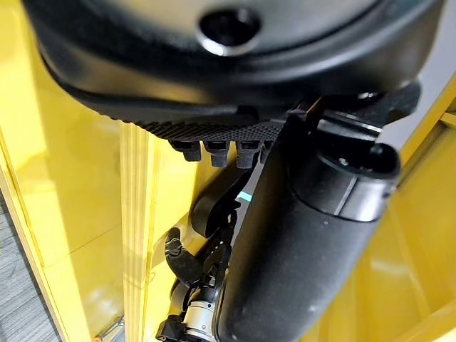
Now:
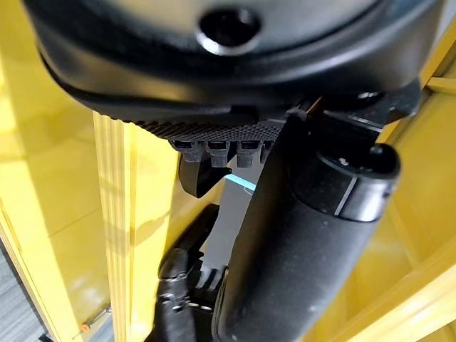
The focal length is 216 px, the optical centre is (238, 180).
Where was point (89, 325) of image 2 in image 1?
[101, 338]
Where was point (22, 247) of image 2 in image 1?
[44, 262]
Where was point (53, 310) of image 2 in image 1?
[69, 322]
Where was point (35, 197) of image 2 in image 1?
[60, 215]
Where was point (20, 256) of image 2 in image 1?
[42, 271]
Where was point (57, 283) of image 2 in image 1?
[74, 296]
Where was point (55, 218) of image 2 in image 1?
[76, 234]
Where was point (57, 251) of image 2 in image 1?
[76, 265]
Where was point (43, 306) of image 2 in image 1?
[60, 318]
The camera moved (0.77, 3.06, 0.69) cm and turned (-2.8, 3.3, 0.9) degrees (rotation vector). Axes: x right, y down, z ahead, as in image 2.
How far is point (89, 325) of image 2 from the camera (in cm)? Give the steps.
In image 1: (101, 338)
Lens distortion: small
Corrected for the turn = (101, 338) rotated by (2.8, -3.3, -0.9) degrees = (91, 330)
Disparity in y = 330 - 325 = 5 px, too small to triangulate
Depth ≈ 110.9 cm
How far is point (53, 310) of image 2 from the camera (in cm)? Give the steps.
In image 1: (69, 322)
Lens distortion: small
Corrected for the turn = (69, 322) rotated by (2.8, -3.3, -0.9) degrees = (56, 316)
Disparity in y = 316 - 310 = 6 px, too small to triangulate
Depth ≈ 85.4 cm
